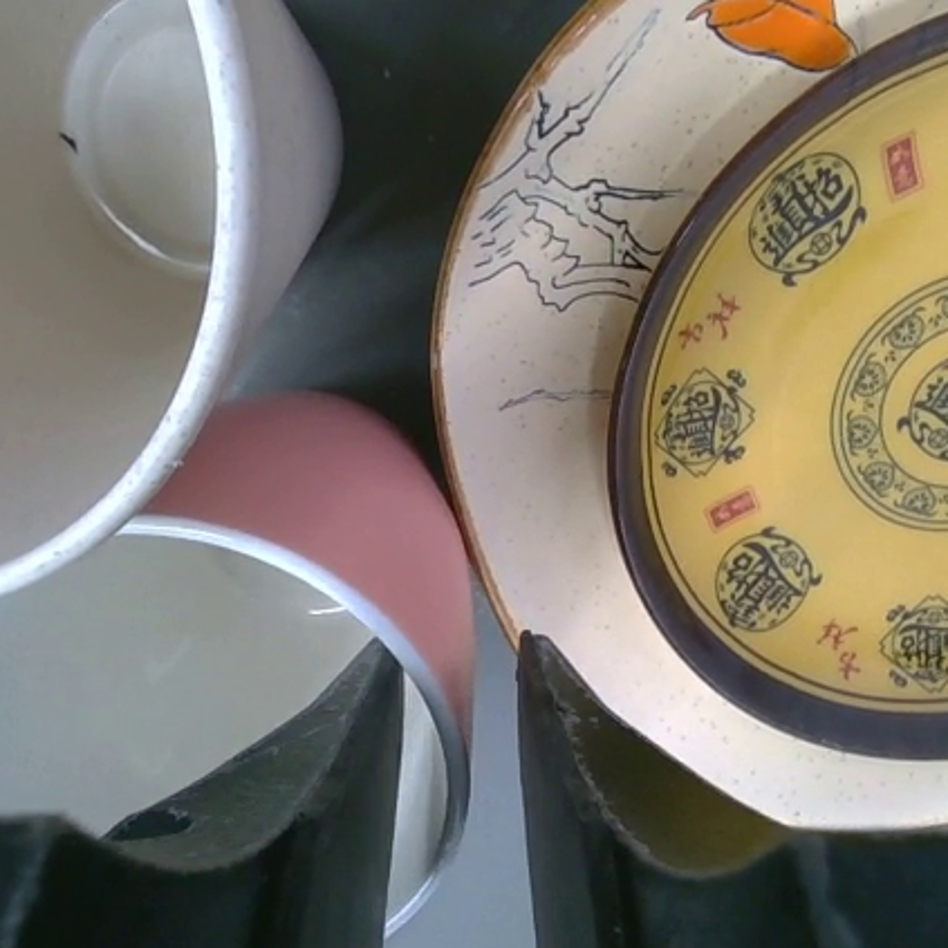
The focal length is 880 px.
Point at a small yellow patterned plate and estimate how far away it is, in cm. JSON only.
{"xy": [908, 417], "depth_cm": 18.0}
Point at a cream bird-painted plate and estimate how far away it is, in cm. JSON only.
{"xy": [657, 81], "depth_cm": 15.3}
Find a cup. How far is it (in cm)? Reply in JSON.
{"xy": [45, 202], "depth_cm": 17.3}
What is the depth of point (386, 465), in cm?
15.7
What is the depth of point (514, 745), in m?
0.246
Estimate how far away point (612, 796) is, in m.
0.083
